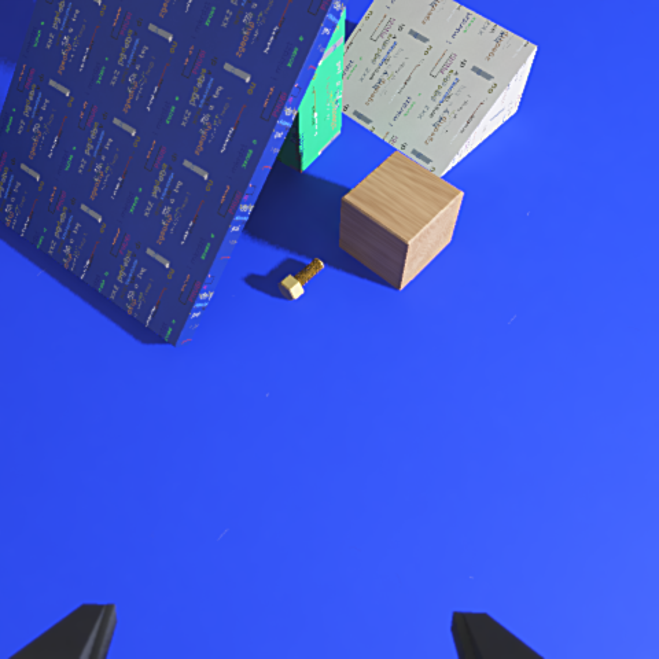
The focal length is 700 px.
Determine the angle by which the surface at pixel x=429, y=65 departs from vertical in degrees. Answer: 57 deg
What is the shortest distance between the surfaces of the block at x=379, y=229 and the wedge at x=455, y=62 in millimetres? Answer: 36 mm
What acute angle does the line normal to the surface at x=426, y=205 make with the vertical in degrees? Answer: 0 deg
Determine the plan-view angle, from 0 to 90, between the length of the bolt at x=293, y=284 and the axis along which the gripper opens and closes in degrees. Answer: 45 deg
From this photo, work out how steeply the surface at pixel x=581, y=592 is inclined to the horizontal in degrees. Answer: 0 deg
